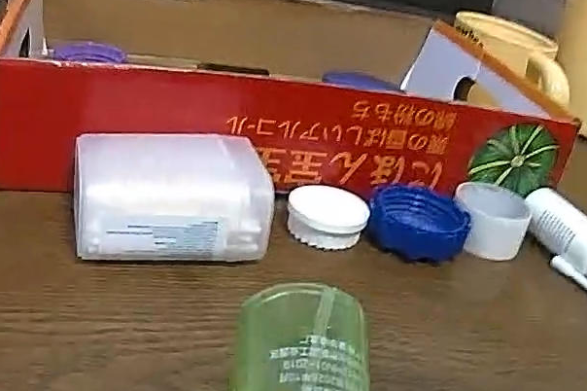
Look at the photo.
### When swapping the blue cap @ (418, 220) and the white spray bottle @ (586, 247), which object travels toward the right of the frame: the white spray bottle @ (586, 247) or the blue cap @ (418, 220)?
The blue cap

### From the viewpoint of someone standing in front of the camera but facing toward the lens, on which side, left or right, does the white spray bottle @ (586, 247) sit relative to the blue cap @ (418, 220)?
Left

